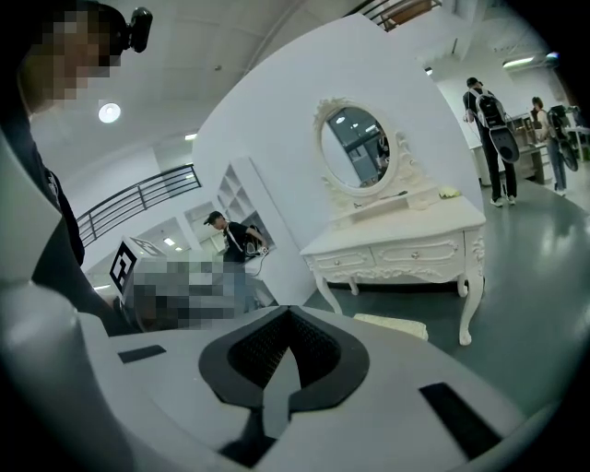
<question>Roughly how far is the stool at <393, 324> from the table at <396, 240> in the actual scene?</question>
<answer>36.1 centimetres.</answer>
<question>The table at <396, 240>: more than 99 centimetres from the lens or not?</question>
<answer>No.</answer>
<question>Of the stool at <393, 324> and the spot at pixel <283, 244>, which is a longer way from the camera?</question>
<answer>The spot at pixel <283, 244>.</answer>
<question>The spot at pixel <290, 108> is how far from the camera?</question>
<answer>87.5 centimetres.</answer>
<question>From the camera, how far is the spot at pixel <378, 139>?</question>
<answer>64.8 centimetres.</answer>
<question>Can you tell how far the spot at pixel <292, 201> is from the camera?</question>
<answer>129.3 centimetres.</answer>
